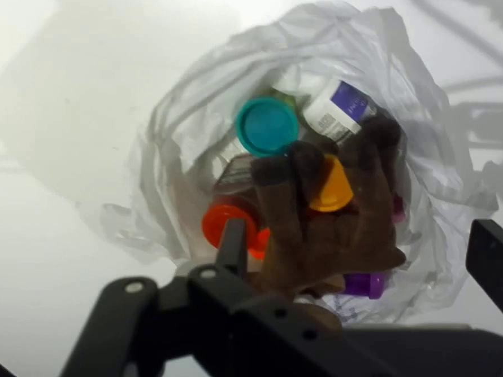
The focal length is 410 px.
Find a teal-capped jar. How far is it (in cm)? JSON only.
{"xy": [267, 126], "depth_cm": 32.7}
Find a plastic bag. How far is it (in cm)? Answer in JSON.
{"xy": [347, 44], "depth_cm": 29.0}
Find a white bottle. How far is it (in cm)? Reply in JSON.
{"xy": [333, 109], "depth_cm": 32.0}
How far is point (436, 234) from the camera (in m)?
0.353
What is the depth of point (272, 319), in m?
0.089
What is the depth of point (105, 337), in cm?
9.0
